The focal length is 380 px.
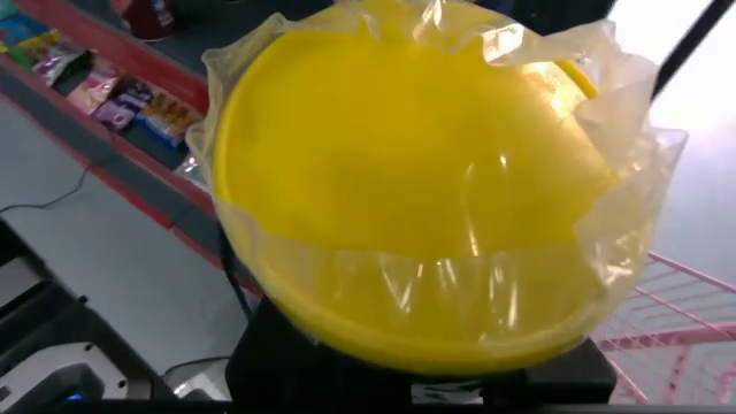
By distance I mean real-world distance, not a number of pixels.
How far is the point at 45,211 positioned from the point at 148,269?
0.525 metres

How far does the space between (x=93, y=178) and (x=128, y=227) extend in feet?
0.975

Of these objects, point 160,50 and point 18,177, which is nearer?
point 160,50

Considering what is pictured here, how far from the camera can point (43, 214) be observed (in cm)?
143.0

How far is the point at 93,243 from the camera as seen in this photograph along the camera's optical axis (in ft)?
4.472

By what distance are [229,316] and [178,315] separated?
17.1cm

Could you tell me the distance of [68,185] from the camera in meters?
1.480

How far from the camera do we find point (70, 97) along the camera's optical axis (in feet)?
3.345

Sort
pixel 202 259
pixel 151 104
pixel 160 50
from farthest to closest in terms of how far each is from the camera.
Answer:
pixel 202 259
pixel 151 104
pixel 160 50

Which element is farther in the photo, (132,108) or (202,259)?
(202,259)

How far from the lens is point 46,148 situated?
1.571 meters

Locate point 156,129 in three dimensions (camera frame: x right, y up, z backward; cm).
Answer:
(-49.6, 19.1, -90.4)

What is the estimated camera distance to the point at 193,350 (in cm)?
118.1

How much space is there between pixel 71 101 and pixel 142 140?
0.287 m

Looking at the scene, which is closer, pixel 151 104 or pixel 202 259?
pixel 151 104

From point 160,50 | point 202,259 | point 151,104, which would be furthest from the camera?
point 202,259

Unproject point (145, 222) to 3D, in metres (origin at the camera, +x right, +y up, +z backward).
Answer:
(-0.801, -0.048, -1.386)

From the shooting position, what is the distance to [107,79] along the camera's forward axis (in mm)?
1006

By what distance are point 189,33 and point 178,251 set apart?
1045 mm

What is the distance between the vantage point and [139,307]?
4.100 ft

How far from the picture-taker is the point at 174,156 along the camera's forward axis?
0.884 meters

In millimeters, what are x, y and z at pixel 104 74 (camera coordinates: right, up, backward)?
(-700, 364, -1016)

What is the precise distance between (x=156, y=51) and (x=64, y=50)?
3.185 ft
